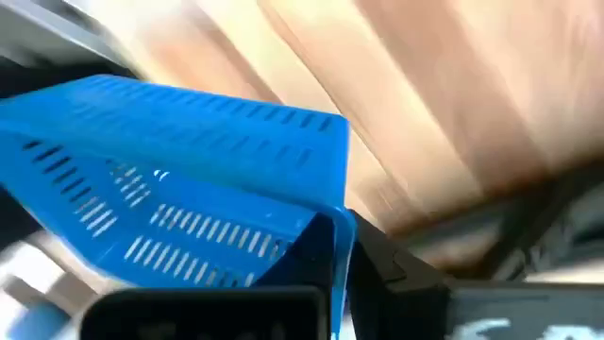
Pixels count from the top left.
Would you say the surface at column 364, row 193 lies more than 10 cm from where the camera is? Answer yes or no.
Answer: Yes
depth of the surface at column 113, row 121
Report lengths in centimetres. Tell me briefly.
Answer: About 10.6 cm from the camera.
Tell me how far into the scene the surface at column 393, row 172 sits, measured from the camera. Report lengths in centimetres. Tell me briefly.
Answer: Maybe 24.7 cm.
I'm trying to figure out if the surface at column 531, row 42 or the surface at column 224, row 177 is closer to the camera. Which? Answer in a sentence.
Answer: Pretty sure it's the surface at column 224, row 177.
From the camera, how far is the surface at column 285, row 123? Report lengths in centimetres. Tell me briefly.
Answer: 11.7 cm from the camera.
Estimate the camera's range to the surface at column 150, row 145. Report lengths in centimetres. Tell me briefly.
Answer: About 9.5 cm from the camera.
